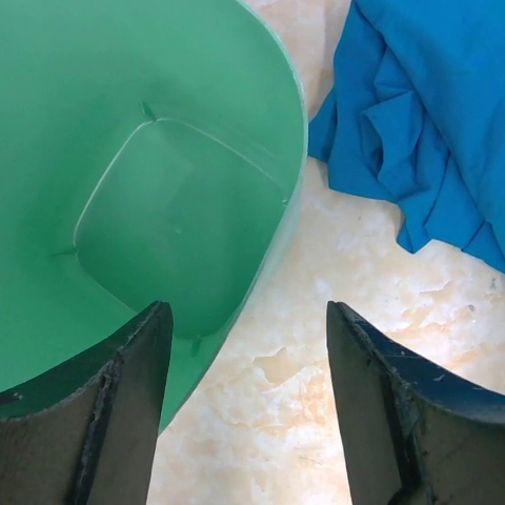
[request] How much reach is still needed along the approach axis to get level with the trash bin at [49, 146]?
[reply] The trash bin at [49, 146] is 19.2 cm ahead.
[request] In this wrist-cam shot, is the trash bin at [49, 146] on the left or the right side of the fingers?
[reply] I'm going with left.
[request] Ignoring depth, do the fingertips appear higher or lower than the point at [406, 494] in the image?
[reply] In the image, the fingertips appear higher than the point at [406, 494].
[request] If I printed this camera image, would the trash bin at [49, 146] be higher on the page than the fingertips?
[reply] Yes.
